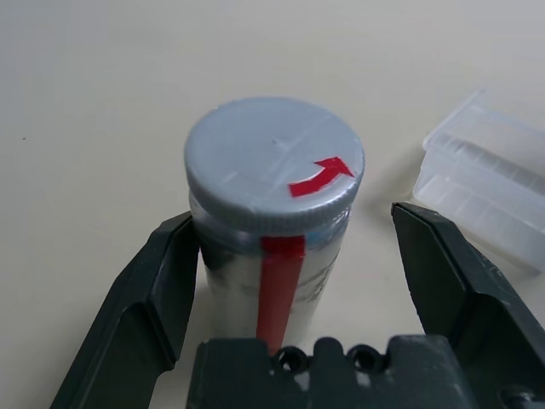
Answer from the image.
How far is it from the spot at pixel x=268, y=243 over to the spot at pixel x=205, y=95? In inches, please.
About 10 in.
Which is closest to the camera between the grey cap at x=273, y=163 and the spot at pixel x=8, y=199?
The grey cap at x=273, y=163, by the look of it.
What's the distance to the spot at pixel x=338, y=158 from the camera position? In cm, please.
Depth: 8 cm.
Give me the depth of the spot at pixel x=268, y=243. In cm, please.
That's 8 cm.
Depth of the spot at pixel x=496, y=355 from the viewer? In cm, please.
Approximately 7 cm.
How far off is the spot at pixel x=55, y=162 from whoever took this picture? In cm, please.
The depth is 24 cm.
